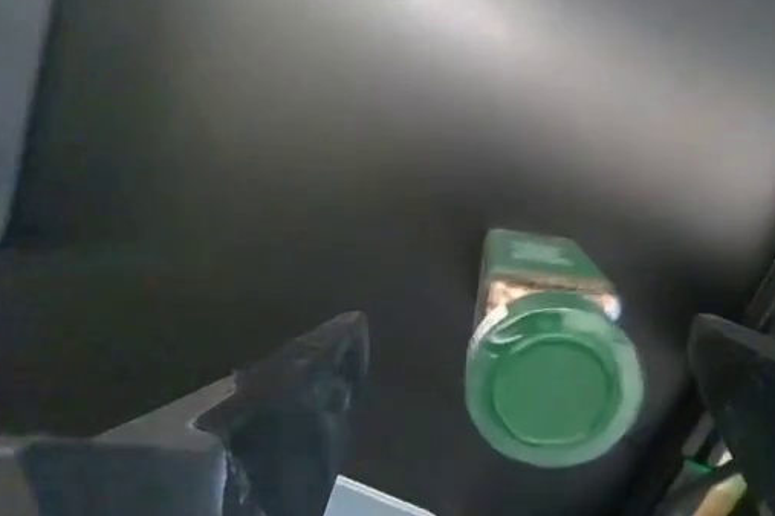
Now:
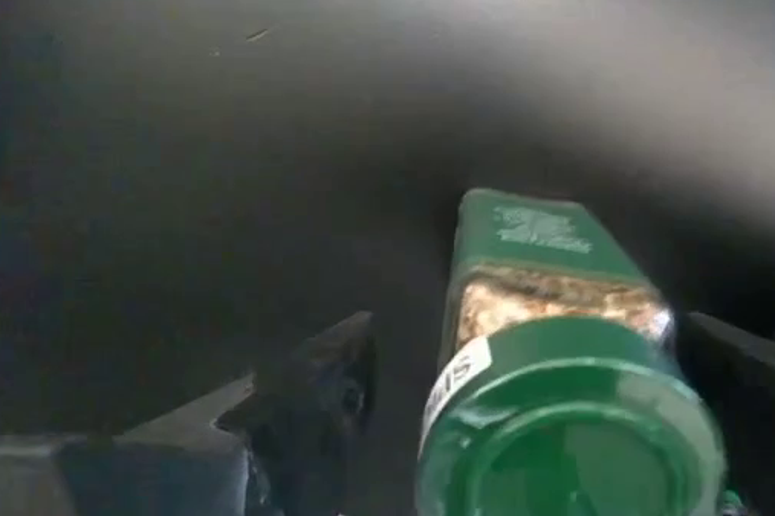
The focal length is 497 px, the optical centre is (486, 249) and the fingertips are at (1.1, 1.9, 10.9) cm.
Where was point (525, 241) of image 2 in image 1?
[528, 258]
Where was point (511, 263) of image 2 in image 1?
[520, 268]
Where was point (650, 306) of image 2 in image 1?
[609, 295]
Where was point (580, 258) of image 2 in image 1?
[564, 267]
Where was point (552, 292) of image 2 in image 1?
[546, 283]
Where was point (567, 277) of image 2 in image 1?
[555, 277]
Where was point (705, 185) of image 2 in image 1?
[667, 219]
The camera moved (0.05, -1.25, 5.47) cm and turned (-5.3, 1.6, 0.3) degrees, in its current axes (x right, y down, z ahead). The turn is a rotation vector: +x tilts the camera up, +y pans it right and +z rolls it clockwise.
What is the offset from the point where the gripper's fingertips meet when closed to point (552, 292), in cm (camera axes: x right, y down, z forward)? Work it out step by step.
In image 1: (546, 283)
Lens distortion: small
Without the rotation = (546, 283) rotated by (5.3, -1.6, -0.3) degrees = (532, 237)
Shift in y = 237 - 292 = -55 px
Pixels from centre = 237 - 249 = -12 px
Depth = (focal length * move down - pixels from centre * move ahead) / shift = (497 * (-1.25) - (-12) * 5.47) / (-55) = (-621.25 - (-65.64)) / (-55) = -555.61 / (-55) = 10.1 cm
Right of the camera = (x - centre x) * depth / focal length = (552 - 486) * 10.1 / 497 = 1.3 cm
Down from the camera = (y - centre y) * depth / focal length = (292 - 249) * 10.1 / 497 = 0.9 cm
Offset = (right, down, depth) - fingertips = (1.3, 0.9, 10.1) - (1.1, 1.9, 10.9) = (0.2, -1.0, -0.8) cm
Would closing now pinch that exact spot? maybe
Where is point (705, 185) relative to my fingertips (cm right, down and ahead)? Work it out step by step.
In image 1: (667, 219)
Lens distortion: small
Without the rotation = (667, 219) rotated by (5.3, -1.6, -0.3) degrees = (653, 172)
Shift in x = 653 - 705 = -52 px
Pixels from centre = 653 - 486 = 167 px
Depth = (focal length * move right - pixels from centre * move ahead) / shift = (497 * 0.05 - 167 * 5.47) / (-52) = (24.85 - 913.49) / (-52) = -888.64 / (-52) = 17.1 cm
Right of the camera = (x - centre x) * depth / focal length = (705 - 486) * 17.1 / 497 = 7.5 cm
Down from the camera = (y - centre y) * depth / focal length = (185 - 249) * 17.1 / 497 = -2.2 cm
Offset = (right, down, depth) - fingertips = (7.5, -2.2, 17.1) - (1.1, 1.9, 10.9) = (6.4, -4.1, 6.2) cm
Would closing now pinch that exact spot? no
